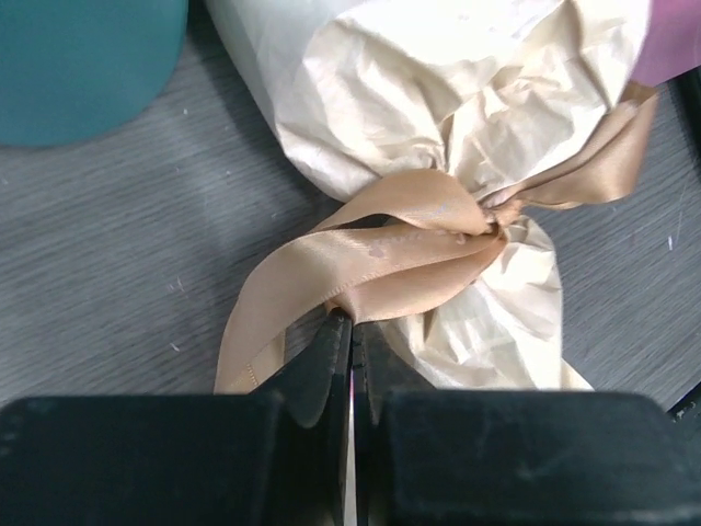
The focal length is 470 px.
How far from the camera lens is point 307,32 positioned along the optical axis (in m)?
0.116

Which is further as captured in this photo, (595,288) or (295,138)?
(595,288)

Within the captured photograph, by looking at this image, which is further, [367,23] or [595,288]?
[595,288]

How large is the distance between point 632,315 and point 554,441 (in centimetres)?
28.5

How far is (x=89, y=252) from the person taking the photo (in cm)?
16.1

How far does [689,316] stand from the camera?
0.295 meters

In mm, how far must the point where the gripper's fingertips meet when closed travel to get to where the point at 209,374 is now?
64

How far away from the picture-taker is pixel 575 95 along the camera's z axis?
0.475 feet

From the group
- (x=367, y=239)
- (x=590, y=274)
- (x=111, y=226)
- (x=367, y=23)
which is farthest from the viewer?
(x=590, y=274)

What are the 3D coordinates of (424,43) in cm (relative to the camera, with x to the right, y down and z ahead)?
(1.9, -5.7, 12.1)

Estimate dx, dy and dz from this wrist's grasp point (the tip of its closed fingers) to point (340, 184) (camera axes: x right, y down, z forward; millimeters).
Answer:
(-3, -45, 9)

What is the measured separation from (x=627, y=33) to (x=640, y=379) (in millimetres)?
216

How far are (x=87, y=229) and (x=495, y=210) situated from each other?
0.450 ft

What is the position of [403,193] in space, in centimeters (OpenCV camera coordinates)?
(1.7, -2.2, 14.8)

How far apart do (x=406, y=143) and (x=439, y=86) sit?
22mm

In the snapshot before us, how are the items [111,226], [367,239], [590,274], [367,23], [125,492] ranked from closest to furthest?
[125,492] → [367,23] → [367,239] → [111,226] → [590,274]

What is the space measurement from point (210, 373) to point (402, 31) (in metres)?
0.133

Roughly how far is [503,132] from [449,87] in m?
0.031

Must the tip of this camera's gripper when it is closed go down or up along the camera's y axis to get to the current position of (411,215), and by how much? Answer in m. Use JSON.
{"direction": "up", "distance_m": 0.033}

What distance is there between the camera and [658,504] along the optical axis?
29mm

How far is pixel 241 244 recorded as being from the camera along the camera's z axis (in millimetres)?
181

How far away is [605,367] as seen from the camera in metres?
0.264

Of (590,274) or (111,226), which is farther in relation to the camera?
(590,274)

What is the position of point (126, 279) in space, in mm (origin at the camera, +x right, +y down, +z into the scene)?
(-78, 6, 166)

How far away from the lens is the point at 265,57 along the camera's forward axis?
125 mm

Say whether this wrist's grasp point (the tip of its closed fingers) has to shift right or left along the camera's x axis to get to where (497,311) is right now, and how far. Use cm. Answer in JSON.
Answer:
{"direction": "right", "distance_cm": 4.8}

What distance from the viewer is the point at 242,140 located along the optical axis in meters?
0.180
